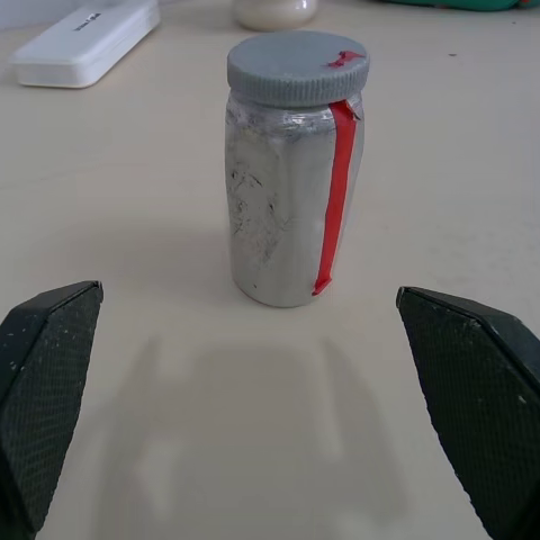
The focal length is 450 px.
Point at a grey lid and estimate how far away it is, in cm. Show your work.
Pixel: (299, 68)
Edge pixels: (227, 69), (368, 69)
Size in the image = 368 - 227 = 141 px
True size ≈ 4.6 cm
Depth = focal length · true size / size in the image = 450 · 4.6 / 141 = 14.7 cm
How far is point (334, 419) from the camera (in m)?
0.168
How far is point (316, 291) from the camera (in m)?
0.205
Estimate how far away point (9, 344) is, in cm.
6.8
